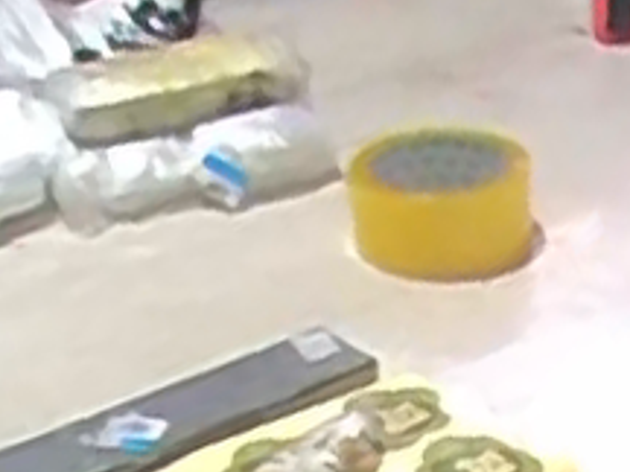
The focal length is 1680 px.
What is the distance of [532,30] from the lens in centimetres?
124.5

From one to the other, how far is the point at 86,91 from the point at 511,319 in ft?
1.047

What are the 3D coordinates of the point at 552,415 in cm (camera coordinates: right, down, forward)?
(10.9, 8.2, 76.4)

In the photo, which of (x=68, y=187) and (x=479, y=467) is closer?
(x=479, y=467)

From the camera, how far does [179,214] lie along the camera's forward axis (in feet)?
3.246

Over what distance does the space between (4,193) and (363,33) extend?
1.002 feet

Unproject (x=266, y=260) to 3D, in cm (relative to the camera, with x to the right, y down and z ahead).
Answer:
(-2.8, 1.5, 97.7)

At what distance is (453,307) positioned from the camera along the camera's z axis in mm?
879

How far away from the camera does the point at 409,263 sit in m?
0.901

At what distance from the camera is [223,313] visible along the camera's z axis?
0.949 metres

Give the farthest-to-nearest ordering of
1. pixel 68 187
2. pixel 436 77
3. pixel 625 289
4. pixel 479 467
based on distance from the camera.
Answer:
1. pixel 436 77
2. pixel 68 187
3. pixel 625 289
4. pixel 479 467

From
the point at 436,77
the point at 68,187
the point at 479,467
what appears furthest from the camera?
the point at 436,77

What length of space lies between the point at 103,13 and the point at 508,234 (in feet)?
1.137

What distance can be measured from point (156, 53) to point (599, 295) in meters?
0.345

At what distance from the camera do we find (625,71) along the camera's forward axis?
1159 mm

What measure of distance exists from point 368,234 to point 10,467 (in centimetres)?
24.6

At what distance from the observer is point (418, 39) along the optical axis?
1.214 m

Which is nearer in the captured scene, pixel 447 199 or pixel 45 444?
pixel 45 444

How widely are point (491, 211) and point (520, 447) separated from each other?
0.210 metres

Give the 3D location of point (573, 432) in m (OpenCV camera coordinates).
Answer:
(0.117, 0.089, 0.755)

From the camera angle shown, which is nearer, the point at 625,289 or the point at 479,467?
the point at 479,467

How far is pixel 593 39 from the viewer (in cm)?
118.6

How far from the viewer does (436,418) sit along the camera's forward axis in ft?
2.467
